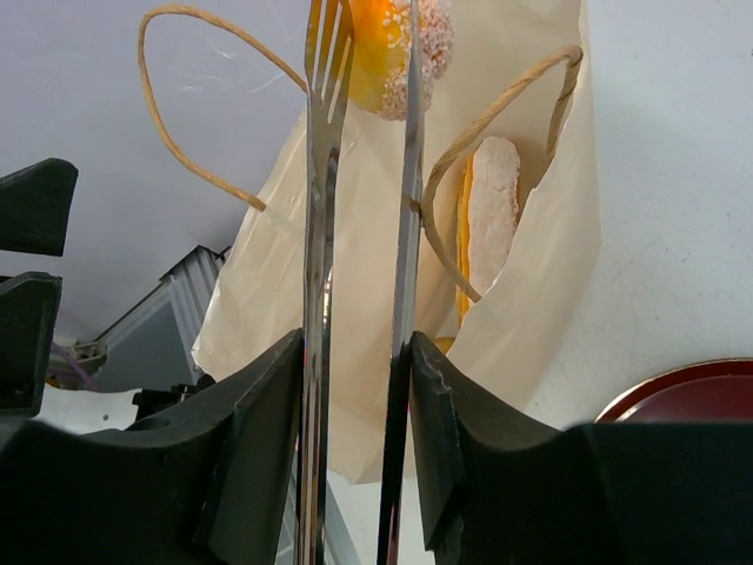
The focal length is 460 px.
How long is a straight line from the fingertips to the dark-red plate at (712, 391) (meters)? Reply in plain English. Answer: From the end effector fingertips to the dark-red plate at (712, 391) it is 0.384 m.
